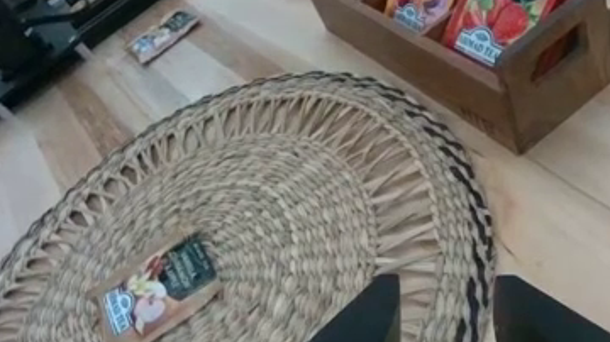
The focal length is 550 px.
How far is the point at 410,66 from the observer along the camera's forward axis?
1.160ft

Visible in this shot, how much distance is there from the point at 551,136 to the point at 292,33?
0.280 meters

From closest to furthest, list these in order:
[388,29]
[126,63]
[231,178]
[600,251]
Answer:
1. [600,251]
2. [388,29]
3. [231,178]
4. [126,63]

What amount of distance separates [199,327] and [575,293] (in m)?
0.197

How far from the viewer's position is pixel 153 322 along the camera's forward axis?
0.323 metres

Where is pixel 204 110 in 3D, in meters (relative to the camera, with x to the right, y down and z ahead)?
(-0.079, -0.048, 0.468)

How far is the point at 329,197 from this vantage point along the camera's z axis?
33.0 cm

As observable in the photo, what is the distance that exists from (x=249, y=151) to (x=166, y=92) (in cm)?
17.0

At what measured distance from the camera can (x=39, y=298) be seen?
40.1 cm

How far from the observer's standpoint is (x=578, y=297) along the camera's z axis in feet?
0.720

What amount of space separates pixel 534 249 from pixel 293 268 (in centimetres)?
12.9

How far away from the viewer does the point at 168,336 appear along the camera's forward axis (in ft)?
1.036

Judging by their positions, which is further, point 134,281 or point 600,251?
point 134,281

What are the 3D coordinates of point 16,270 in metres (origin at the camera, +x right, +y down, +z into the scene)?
(-0.208, 0.074, 0.437)

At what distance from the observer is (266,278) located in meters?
0.309

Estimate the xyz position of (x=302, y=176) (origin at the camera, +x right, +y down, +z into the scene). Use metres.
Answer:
(0.000, 0.004, 0.354)

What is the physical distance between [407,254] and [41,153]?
1.388ft

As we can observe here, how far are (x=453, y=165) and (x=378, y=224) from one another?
2.09 inches

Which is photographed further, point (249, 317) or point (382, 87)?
point (382, 87)

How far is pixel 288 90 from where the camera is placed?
0.428m

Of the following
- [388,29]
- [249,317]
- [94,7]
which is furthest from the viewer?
[94,7]

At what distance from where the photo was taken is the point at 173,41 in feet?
1.967

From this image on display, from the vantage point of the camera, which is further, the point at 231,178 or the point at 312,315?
the point at 231,178
